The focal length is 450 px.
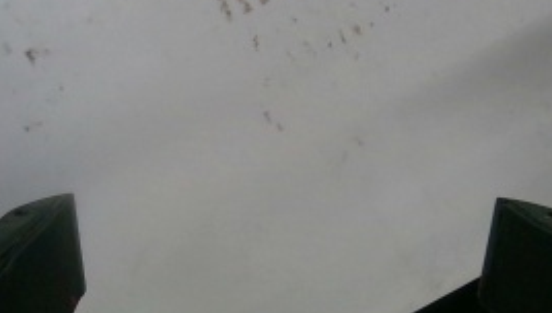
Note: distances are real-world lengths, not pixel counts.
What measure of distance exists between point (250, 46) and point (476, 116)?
15.4cm

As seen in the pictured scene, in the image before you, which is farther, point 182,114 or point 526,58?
point 526,58

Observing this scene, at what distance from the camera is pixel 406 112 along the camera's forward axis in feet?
0.97

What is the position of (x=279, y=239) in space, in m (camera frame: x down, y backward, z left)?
(0.054, -0.286, -0.001)

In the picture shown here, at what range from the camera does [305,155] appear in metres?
0.28

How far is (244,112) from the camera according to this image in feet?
0.91

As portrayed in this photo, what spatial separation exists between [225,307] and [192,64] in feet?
0.51

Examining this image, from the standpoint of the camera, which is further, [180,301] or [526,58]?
[526,58]

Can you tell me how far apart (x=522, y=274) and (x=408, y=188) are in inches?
8.57

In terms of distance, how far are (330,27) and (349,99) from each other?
1.79 inches

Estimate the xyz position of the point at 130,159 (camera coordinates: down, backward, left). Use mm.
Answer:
(2, -265, 89)

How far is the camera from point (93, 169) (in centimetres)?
26.1

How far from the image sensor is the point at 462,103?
0.992 ft

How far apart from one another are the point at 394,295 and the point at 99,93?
230mm

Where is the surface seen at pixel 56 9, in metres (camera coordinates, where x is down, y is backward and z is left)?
(-0.086, -0.252, 0.128)

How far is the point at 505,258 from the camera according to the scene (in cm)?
9.0

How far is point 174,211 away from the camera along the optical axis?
0.892 ft

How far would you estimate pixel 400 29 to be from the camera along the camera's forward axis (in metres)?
0.29

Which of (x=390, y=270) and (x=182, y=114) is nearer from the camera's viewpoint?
(x=182, y=114)

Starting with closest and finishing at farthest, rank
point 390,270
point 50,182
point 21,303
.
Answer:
point 21,303
point 50,182
point 390,270

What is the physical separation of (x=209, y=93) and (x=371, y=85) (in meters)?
0.10

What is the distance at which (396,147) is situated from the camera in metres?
0.30

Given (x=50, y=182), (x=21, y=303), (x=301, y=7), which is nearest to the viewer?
(x=21, y=303)
